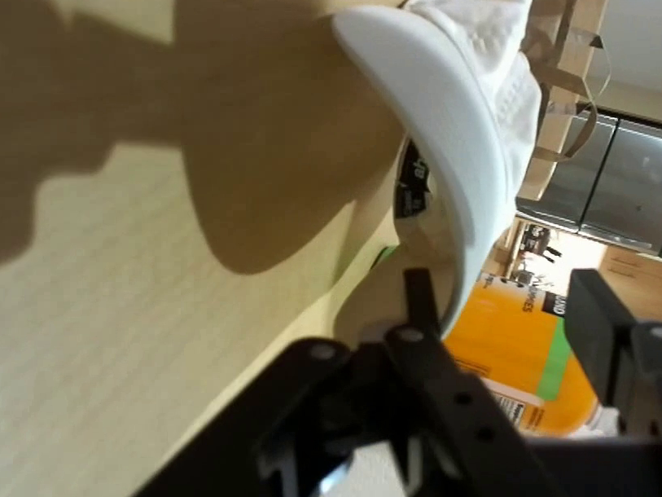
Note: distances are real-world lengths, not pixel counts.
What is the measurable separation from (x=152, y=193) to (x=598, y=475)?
0.114m

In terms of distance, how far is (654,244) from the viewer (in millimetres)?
3421

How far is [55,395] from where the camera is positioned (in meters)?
0.139

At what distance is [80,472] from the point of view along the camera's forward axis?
0.157m

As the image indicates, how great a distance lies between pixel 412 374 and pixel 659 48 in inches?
160.48

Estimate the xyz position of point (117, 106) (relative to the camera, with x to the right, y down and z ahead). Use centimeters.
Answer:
(-4.3, -2.9, 12.8)

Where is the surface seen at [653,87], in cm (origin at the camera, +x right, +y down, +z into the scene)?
(202.6, -101.4, 356.3)

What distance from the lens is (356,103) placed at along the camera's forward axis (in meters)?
0.264

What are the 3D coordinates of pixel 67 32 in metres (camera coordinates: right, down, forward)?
(-0.046, -0.038, 0.111)

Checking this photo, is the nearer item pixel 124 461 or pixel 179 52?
pixel 179 52

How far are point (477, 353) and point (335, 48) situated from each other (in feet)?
0.687

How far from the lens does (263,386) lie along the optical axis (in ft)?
0.356

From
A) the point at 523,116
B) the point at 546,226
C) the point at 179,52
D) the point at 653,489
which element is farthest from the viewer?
the point at 546,226

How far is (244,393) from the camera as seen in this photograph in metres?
0.107

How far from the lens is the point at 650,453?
8.8cm

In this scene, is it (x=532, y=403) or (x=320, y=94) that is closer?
(x=320, y=94)

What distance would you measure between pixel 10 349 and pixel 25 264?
0.017 metres

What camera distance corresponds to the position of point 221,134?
6.64 inches

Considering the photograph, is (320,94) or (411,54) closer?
(411,54)

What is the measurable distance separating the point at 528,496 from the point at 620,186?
3699mm

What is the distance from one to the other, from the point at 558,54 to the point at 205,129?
610 mm

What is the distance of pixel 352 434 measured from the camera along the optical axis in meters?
0.120

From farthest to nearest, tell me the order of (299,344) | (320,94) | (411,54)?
(320,94) → (411,54) → (299,344)
